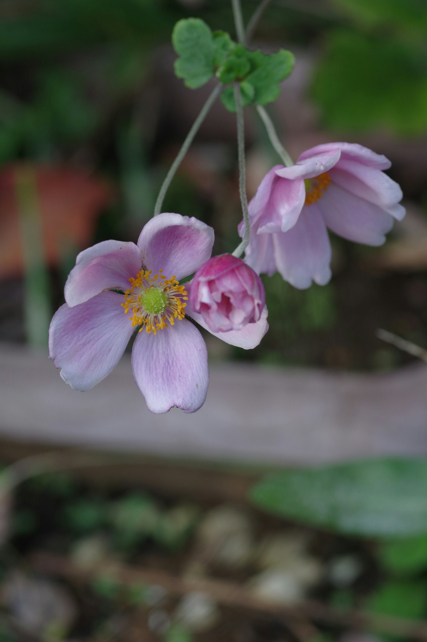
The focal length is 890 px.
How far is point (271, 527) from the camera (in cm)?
44.2
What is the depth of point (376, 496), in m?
0.34
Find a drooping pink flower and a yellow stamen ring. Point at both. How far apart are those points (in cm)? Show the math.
Drooping pink flower: at (145, 307), depth ~ 27.8 cm
Yellow stamen ring: at (155, 301), depth ~ 27.7 cm
Gap in the image plane ~ 0.4 cm
Depth gap = 27.8 - 27.7 = 0.1 cm
Total distance = sqrt(gap in the image plane**2 + depth gap**2) = sqrt(0.4**2 + 0.1**2) = 0.4 cm
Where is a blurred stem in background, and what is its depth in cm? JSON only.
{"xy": [33, 258], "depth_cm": 46.6}
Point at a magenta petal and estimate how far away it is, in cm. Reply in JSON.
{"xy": [88, 339], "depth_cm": 26.0}
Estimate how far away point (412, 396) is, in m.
0.38
